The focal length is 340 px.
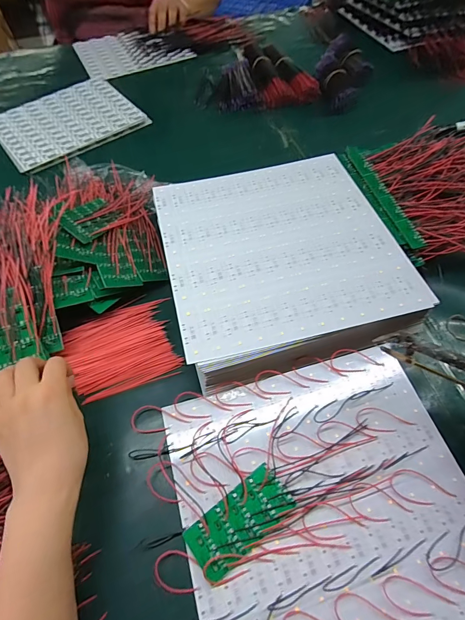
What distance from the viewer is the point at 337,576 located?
30.1cm

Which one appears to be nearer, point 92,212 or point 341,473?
point 341,473

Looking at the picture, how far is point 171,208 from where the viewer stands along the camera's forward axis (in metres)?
0.46

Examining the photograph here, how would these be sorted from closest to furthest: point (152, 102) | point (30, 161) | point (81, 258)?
point (81, 258) < point (30, 161) < point (152, 102)

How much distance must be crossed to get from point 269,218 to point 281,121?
1.036 ft

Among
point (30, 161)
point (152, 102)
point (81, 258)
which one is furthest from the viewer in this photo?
point (152, 102)

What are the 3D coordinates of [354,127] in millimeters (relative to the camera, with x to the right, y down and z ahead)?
(227, -339, 636)

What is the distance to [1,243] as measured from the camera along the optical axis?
393 millimetres

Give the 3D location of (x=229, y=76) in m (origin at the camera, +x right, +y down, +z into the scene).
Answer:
(-0.005, -0.482, 0.710)

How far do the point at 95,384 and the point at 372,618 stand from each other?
0.34 m

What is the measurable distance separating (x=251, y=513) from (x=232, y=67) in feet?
2.67

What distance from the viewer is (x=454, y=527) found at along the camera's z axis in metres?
0.32

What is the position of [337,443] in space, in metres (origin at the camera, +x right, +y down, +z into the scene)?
(0.108, 0.137, 0.353)

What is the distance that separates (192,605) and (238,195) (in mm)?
452

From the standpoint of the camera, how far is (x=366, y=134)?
0.62 meters

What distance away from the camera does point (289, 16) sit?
0.88 meters

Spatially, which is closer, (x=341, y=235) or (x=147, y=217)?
(x=341, y=235)

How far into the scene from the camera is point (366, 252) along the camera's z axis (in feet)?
1.38

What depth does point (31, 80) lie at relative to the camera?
0.75 metres

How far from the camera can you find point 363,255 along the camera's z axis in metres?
0.42

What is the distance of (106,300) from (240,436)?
22.9 centimetres

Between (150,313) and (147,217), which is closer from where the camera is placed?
(150,313)

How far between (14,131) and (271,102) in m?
0.48
